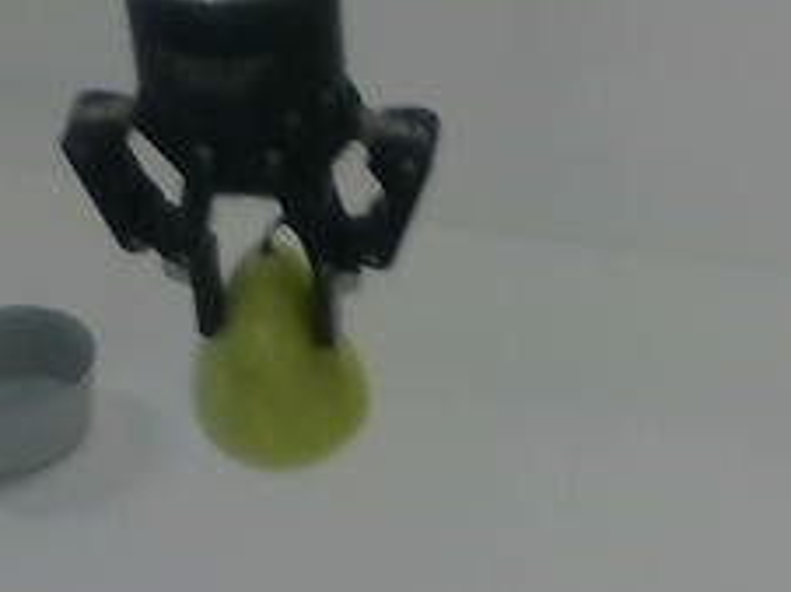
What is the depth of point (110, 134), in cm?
78.0
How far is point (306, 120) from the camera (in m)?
0.75
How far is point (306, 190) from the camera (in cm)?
76.3
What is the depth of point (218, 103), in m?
0.72
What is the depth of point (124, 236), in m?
0.80
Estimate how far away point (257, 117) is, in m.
0.72
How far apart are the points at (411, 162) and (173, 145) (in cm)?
8.7
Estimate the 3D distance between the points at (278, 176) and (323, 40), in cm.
6.1
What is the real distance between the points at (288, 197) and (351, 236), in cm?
3.5
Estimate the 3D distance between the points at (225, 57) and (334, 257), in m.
0.11
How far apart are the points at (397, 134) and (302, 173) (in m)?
0.04
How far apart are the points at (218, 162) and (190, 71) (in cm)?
6.4
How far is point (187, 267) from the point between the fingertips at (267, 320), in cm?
4.5
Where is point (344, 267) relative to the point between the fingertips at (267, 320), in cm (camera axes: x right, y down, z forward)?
2.8, -2.0, -3.7
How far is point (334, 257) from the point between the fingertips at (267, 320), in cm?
5.8
